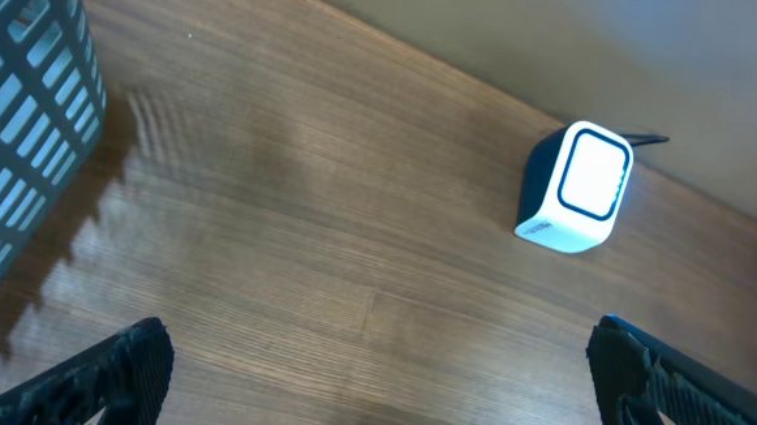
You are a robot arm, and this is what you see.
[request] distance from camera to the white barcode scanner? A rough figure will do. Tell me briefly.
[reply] Its depth is about 426 mm.
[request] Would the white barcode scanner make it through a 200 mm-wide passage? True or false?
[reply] True
